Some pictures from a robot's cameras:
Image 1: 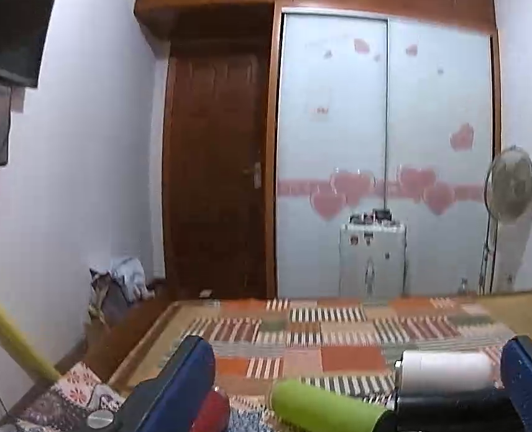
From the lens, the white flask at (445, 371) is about 0.44 m away.
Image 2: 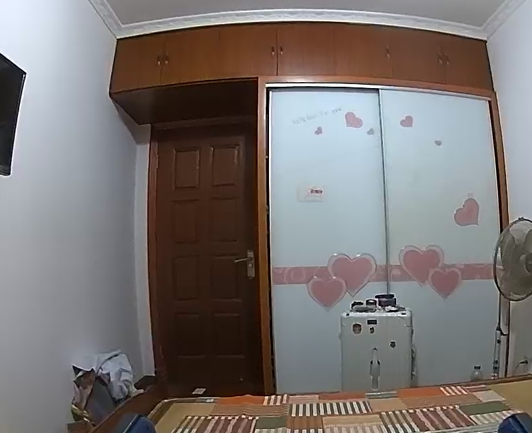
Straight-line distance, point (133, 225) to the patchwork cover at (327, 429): 2.33 m.
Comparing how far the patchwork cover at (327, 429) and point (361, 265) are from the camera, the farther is point (361, 265).
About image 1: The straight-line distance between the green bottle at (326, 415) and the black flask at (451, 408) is 0.15 m.
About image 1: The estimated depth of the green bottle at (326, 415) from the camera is 0.41 m.
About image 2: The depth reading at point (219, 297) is 2.94 m.
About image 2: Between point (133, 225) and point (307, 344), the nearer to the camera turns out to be point (307, 344).
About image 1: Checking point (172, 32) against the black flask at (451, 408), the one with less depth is the black flask at (451, 408).
